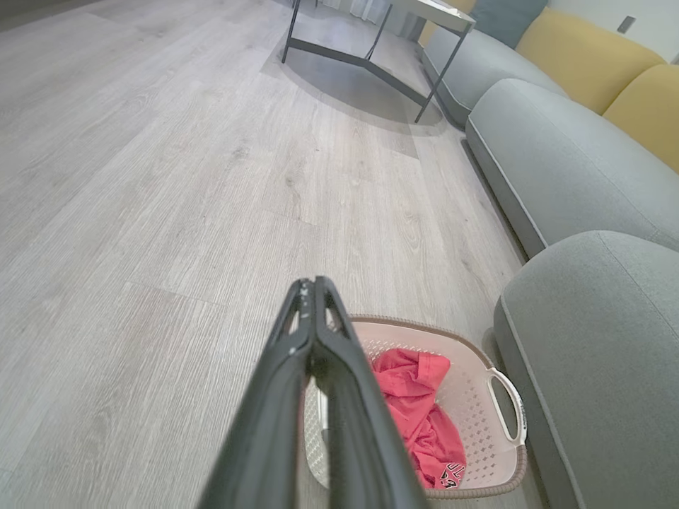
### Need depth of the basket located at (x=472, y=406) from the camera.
567 mm

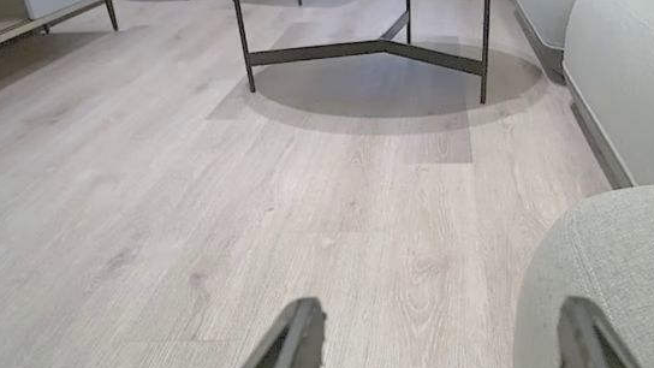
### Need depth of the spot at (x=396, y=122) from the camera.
1608 mm

